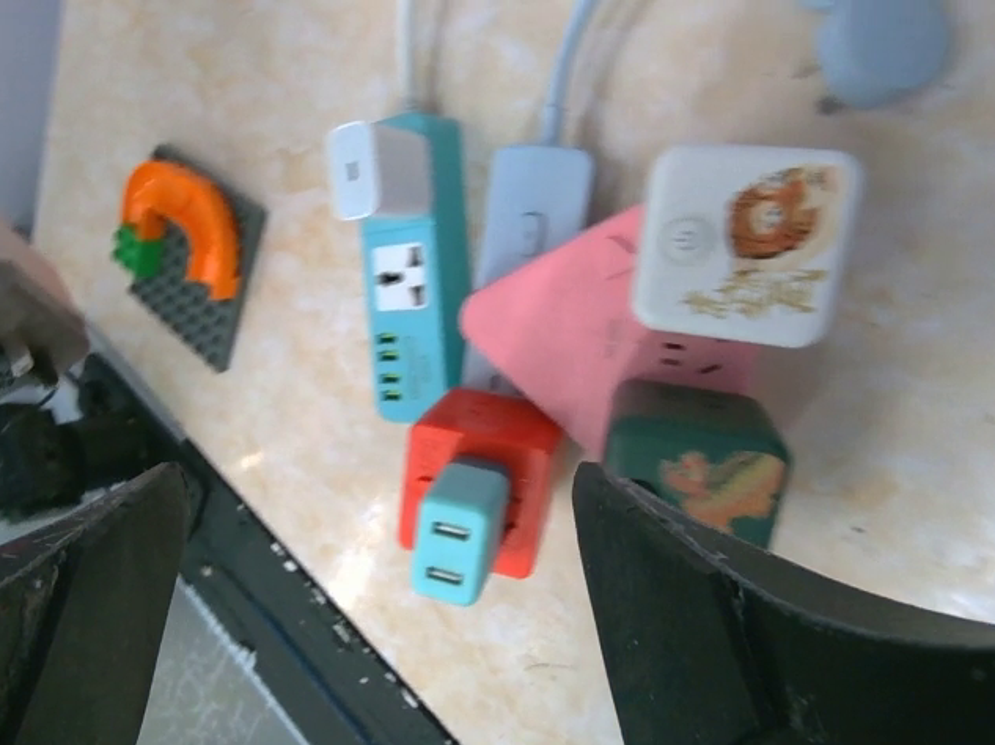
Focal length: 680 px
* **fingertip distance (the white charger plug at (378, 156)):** 8 inches
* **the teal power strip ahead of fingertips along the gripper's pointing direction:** 8 inches
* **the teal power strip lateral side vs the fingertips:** Right
